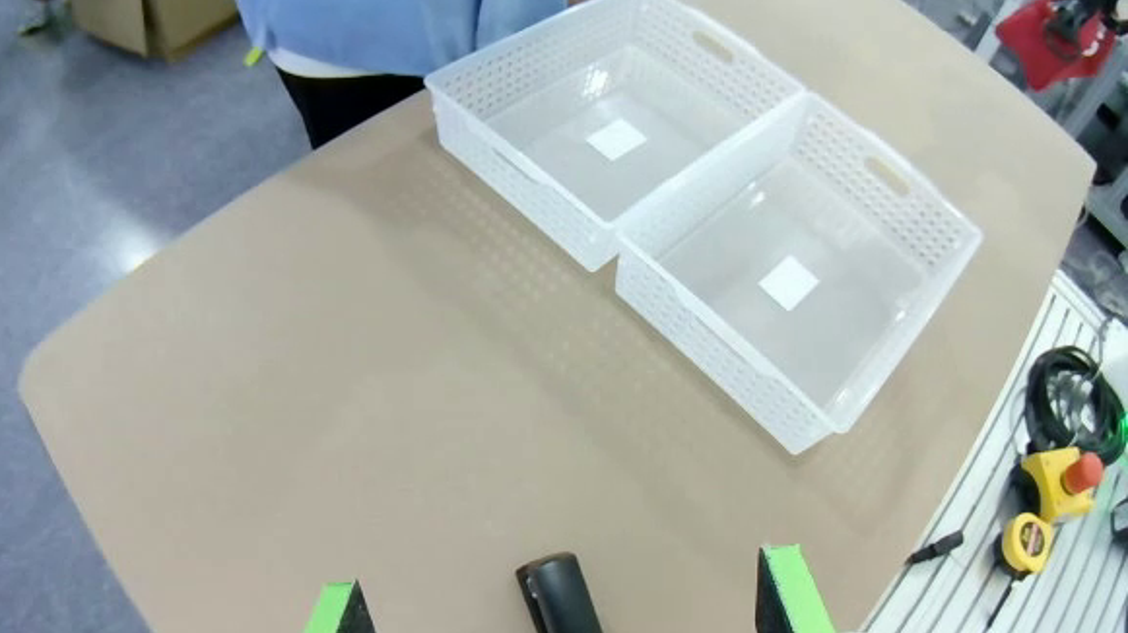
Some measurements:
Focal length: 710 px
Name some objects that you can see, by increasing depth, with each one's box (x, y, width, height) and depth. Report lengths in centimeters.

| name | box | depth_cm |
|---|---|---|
| white plastic basket | [615, 95, 365, 359] | 58.2 |
| black coiled cable | [1025, 346, 103, 120] | 68.9 |

